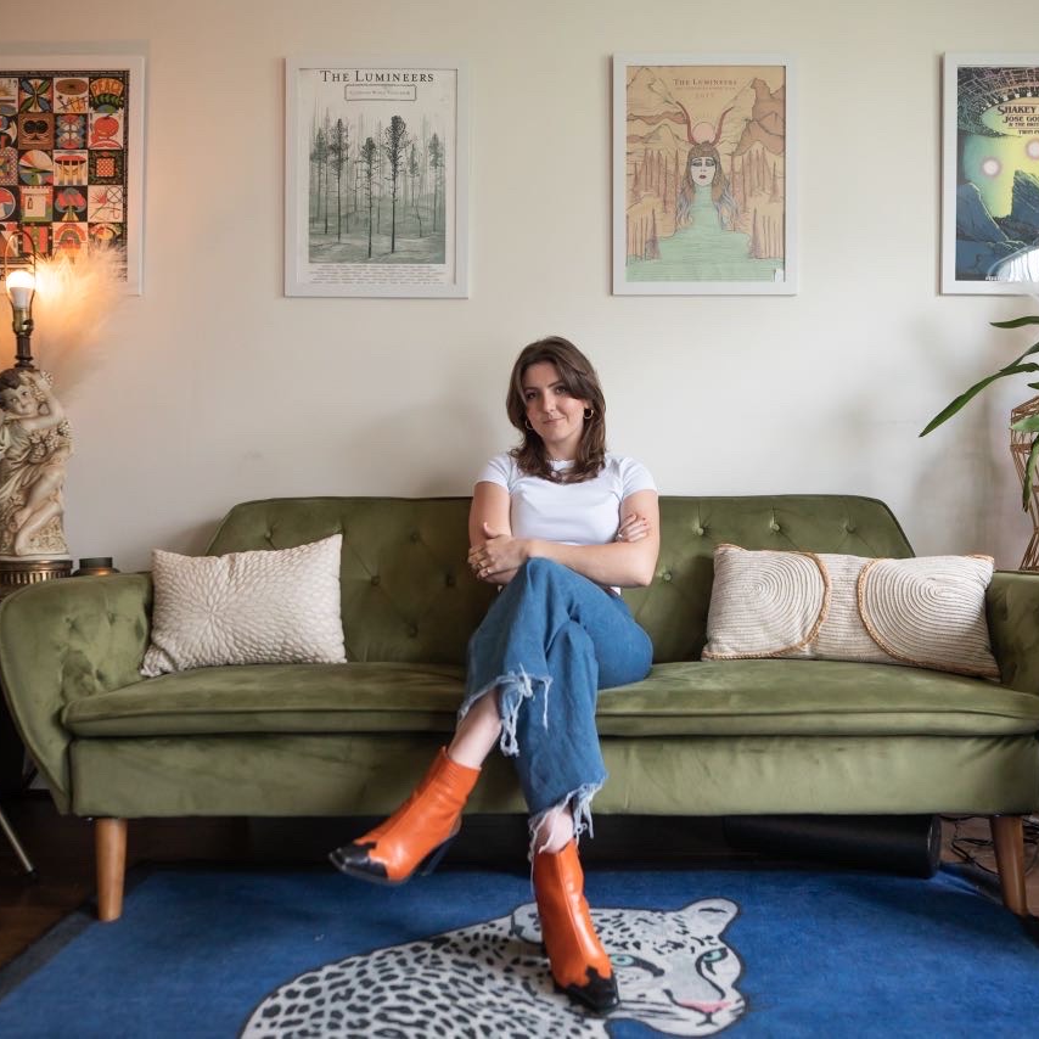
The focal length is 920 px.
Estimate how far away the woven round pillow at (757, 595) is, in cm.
213.9
